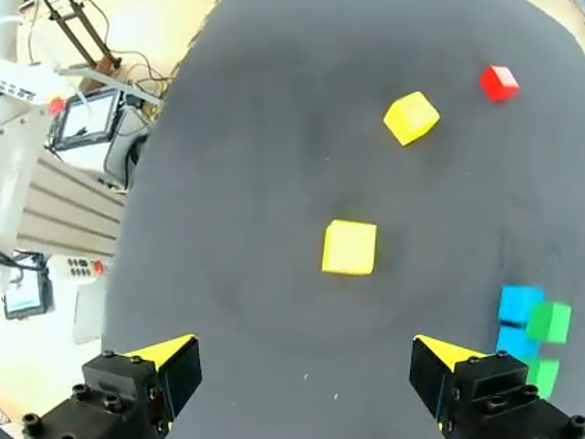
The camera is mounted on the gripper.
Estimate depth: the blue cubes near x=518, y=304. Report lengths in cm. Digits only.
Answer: 20.0
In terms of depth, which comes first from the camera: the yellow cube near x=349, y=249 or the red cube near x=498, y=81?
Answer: yellow cube
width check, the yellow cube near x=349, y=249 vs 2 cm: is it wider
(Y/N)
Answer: Y.
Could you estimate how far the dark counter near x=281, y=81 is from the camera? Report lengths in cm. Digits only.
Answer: 23.3
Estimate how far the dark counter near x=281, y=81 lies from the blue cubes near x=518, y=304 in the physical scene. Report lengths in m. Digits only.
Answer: 0.282
